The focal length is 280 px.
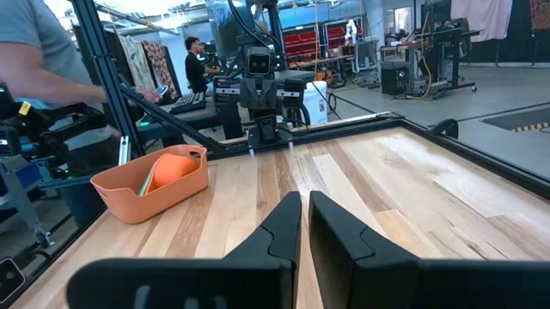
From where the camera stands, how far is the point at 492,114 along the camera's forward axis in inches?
126.89

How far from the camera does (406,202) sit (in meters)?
0.428

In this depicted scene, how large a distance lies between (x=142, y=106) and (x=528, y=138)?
10.735 feet

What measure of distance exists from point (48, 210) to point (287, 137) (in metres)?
3.093

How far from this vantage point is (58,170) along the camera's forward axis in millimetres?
764

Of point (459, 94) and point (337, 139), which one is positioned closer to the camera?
point (337, 139)

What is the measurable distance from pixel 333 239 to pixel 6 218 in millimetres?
3481

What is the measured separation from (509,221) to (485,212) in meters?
0.027

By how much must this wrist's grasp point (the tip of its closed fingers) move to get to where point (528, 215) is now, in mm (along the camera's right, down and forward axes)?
(311, 57, 246)

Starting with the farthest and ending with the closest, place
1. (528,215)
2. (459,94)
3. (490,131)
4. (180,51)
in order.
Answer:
1. (180,51)
2. (459,94)
3. (490,131)
4. (528,215)

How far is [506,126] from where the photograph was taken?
113.55 inches

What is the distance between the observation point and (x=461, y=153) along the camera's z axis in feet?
1.794

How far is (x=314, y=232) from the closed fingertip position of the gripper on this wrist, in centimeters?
2.1

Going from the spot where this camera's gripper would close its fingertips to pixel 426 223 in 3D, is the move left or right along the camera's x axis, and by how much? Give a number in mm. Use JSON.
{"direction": "right", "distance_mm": 190}

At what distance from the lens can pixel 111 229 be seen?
19.60 inches

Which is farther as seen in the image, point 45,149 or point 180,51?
point 180,51

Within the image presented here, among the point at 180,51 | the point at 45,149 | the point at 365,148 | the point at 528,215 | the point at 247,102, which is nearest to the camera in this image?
the point at 528,215

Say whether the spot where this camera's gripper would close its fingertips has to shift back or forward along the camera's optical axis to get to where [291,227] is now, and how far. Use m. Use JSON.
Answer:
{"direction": "back", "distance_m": 0.035}

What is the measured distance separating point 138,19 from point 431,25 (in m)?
4.575

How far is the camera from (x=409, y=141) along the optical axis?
26.38 inches

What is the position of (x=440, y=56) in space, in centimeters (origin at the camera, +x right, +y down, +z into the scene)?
(264.7, -165.5, 452.0)

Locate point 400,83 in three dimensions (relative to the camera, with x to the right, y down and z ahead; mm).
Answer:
(2111, -1281, 4824)

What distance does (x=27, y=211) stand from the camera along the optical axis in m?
2.090

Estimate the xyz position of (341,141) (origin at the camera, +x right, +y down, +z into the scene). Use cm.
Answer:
(17.0, -4.3, 75.3)

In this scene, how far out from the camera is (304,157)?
2.230 ft

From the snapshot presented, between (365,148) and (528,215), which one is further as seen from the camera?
(365,148)

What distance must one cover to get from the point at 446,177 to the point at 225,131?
0.876 m
